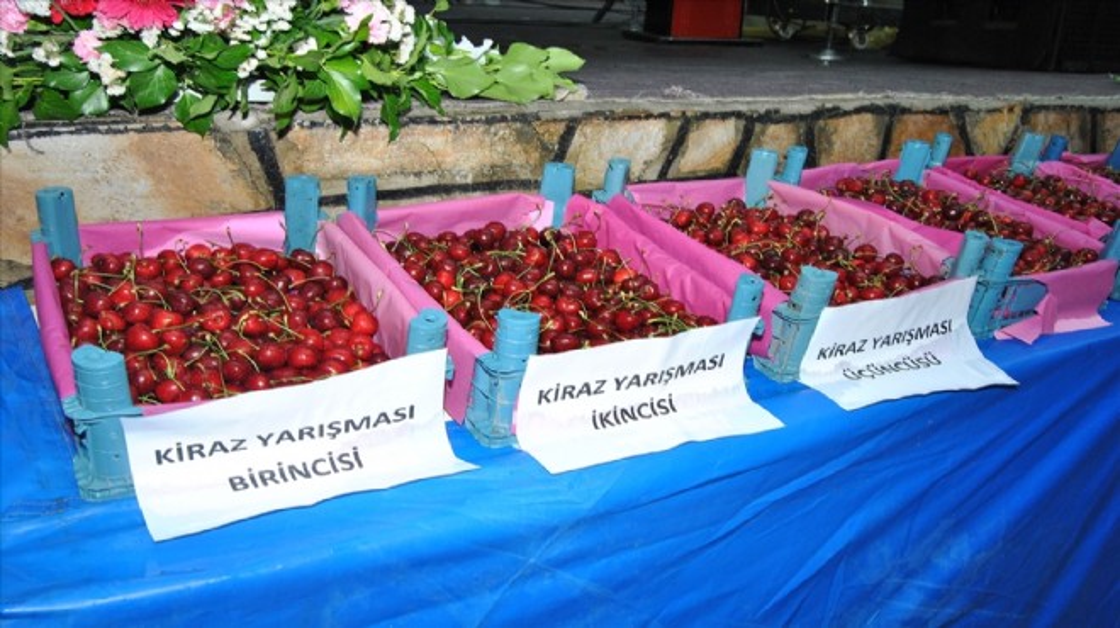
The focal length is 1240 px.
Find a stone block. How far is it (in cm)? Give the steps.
Position in the image: (423, 151)
Opposite edges: (277, 158), (552, 148)
Apparent size = √((552 − 277)² + (158 − 148)²) = 275 px
Actual size ≈ 34.5 cm
Depth = focal length × actual size ÷ apparent size = 1240 × 34.5 ÷ 275 = 155.6 cm
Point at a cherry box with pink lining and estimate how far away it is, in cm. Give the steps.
Position in the image: (523, 218)
Opposite edges: (370, 258), (730, 292)
Apparent size = √((730 − 370)² + (292 − 258)²) = 362 px
Actual size ≈ 42.0 cm
Depth = focal length × actual size ÷ apparent size = 1240 × 42.0 ÷ 362 = 143.9 cm
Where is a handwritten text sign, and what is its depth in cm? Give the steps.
Position in the image: (291, 445)
Opposite edges: (134, 482), (440, 411)
Apparent size = √((440 − 134)² + (482 − 411)²) = 314 px
Actual size ≈ 25.7 cm
Depth = focal length × actual size ÷ apparent size = 1240 × 25.7 ÷ 314 = 101.5 cm
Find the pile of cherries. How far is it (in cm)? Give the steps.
Position in the image: (218, 318)
Opposite edges: (61, 304), (377, 328)
Apparent size = √((377 − 61)² + (328 − 304)²) = 317 px
Actual size ≈ 30.4 cm
Depth = focal length × actual size ÷ apparent size = 1240 × 30.4 ÷ 317 = 118.9 cm
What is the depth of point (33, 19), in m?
1.30
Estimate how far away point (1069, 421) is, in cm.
149.9
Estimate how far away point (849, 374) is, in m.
1.28
